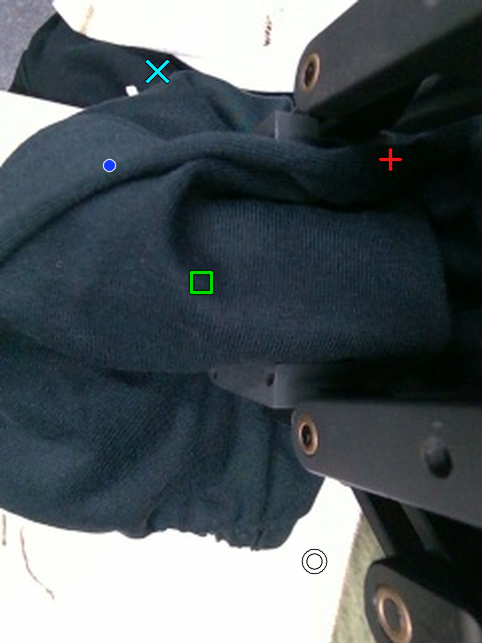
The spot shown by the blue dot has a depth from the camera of 7.6 cm.
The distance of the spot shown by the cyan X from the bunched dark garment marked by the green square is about 30.3 cm.
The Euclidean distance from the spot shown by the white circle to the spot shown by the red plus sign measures 25.6 cm.
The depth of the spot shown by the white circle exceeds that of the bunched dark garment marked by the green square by 19.1 cm.
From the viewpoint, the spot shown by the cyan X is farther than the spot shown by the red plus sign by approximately 23.7 cm.
